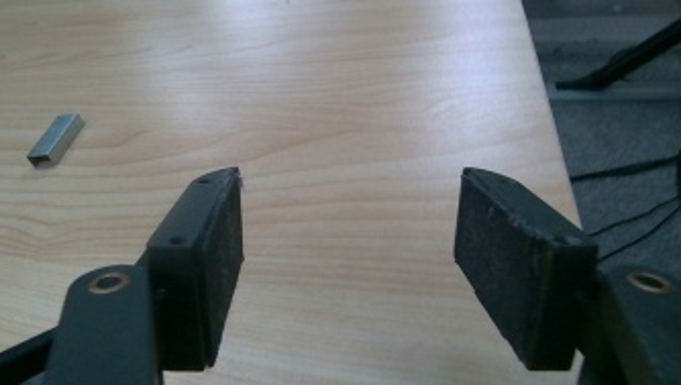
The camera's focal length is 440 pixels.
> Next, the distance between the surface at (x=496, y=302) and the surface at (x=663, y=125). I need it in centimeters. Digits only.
145.8
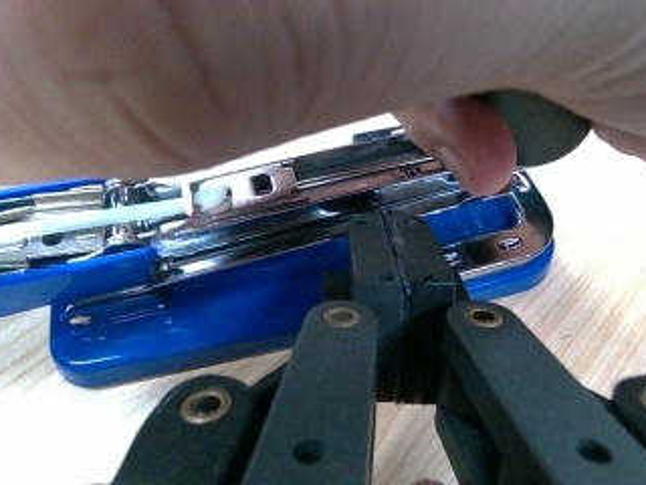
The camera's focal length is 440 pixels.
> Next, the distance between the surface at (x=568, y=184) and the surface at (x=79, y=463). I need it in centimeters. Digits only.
16.0
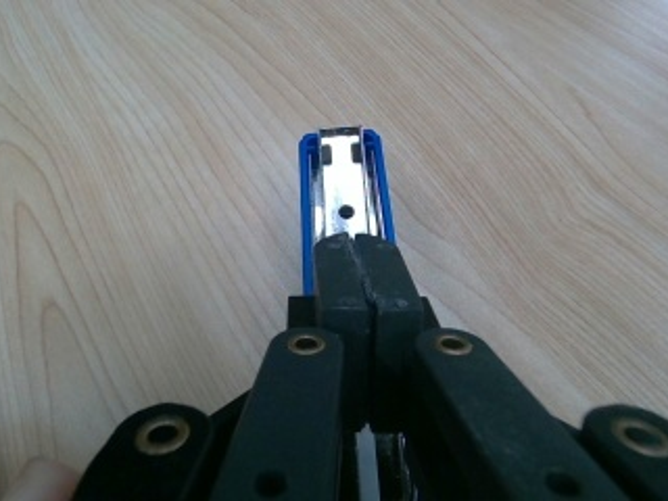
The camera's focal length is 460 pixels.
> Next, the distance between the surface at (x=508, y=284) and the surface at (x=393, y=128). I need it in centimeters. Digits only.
8.0
